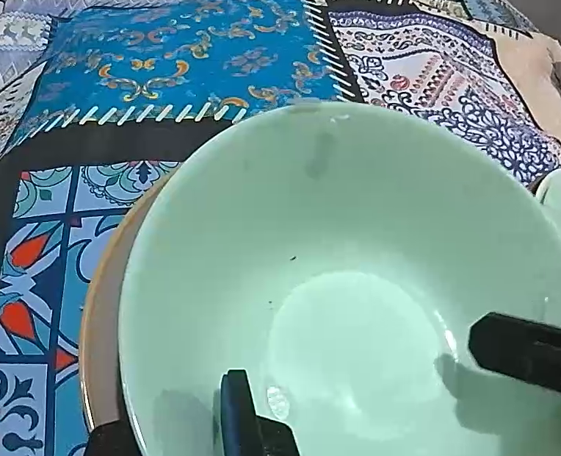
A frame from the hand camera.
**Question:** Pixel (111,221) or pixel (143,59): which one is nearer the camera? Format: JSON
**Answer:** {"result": "pixel (111,221)"}

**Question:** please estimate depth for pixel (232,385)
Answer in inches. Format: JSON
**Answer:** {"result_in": 4.1}

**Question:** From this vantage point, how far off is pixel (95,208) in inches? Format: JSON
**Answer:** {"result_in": 7.3}

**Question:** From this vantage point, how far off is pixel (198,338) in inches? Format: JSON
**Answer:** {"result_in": 4.6}

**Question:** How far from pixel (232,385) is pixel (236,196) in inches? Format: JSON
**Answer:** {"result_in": 2.1}

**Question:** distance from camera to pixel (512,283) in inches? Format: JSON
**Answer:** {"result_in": 5.8}

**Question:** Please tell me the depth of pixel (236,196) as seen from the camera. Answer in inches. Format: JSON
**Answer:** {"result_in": 5.1}

